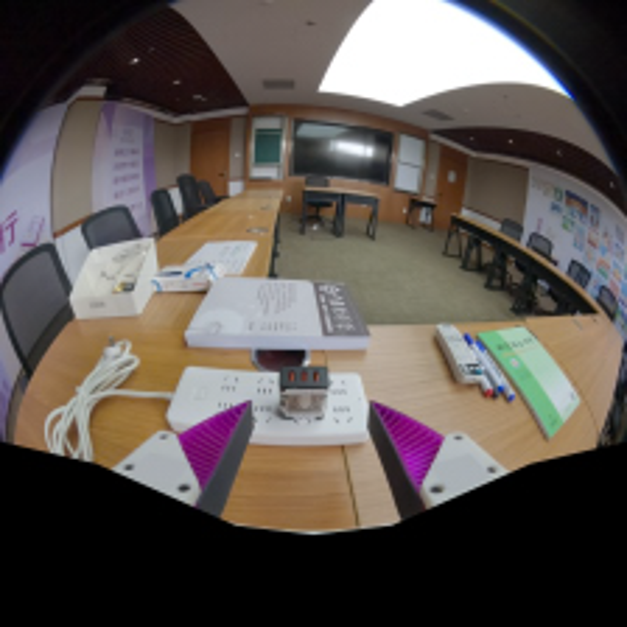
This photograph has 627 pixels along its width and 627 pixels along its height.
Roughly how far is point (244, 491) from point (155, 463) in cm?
15.6

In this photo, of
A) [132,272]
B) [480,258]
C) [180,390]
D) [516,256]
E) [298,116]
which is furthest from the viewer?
[298,116]

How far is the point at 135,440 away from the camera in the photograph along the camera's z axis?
19.2 centimetres

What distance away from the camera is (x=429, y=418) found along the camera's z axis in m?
0.265

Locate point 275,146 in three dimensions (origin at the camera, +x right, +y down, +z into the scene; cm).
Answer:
(-81.3, -352.5, 430.2)

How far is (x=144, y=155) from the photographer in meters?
2.696

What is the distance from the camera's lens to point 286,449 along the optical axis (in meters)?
0.226

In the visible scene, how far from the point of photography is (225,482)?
0.268ft

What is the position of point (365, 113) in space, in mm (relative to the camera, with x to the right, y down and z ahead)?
(1139, -4412, 3956)

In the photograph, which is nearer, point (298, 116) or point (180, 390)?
point (180, 390)

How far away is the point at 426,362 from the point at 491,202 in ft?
21.404

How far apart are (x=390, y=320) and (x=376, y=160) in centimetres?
455.2

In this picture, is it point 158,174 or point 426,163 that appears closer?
point 158,174

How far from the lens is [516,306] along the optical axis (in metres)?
2.191

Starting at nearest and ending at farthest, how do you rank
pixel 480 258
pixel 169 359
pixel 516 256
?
pixel 169 359 < pixel 516 256 < pixel 480 258

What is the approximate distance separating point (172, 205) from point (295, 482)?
2.096 meters

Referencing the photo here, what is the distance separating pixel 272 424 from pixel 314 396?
5.5 cm

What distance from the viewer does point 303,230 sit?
3696 millimetres

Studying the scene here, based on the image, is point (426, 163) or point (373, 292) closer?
point (373, 292)

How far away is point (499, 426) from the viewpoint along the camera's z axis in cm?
23.7

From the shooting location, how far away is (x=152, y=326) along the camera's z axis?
37.7 centimetres

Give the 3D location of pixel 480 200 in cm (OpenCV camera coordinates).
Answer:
(438.6, -296.6, 481.1)

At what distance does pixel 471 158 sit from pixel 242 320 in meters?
7.574
